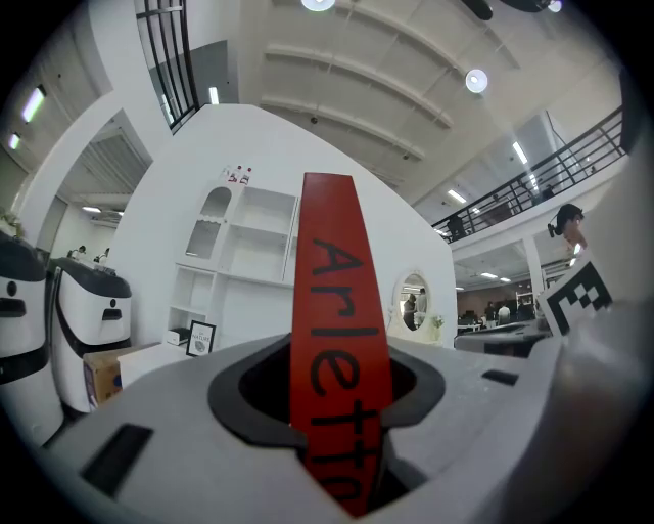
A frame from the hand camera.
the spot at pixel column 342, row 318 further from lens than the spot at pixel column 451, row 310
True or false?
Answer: false
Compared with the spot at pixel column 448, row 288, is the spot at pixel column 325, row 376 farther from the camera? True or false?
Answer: false
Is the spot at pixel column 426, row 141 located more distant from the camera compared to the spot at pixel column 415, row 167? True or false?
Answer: false
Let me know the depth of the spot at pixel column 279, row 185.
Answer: It's 4.2 feet away.
